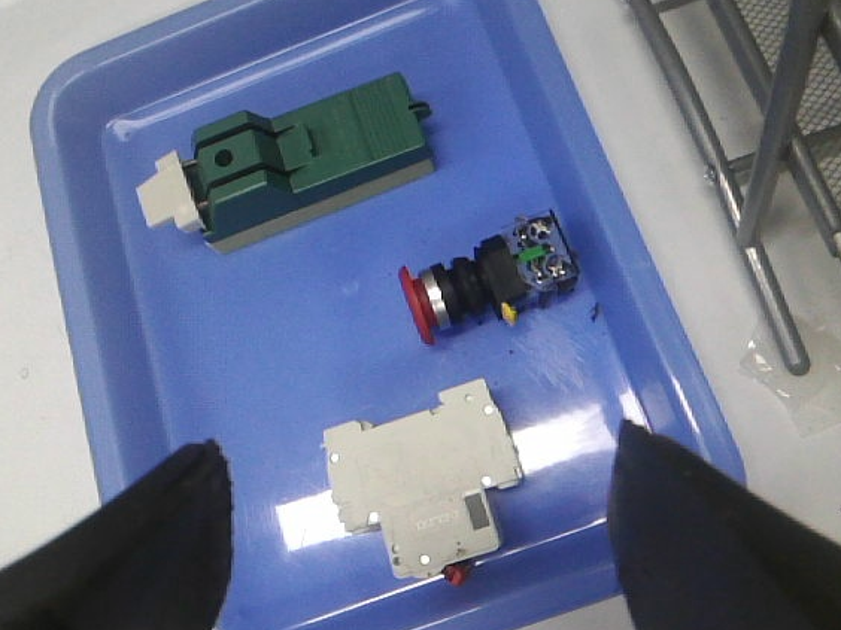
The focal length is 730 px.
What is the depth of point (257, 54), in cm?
39.7
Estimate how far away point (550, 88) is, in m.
0.338
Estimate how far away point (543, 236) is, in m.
0.322
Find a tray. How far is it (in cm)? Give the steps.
Position in the image: (276, 341)
Endpoints: (88, 428), (626, 210)
Size in pixels = sqrt((626 - 88)^2 + (428 - 210)^2) = 580 px
True size ≈ 26.1 cm
Distance from the camera = focal length * true size / size in pixels = 730 * 26.1 / 580 = 32.9 cm
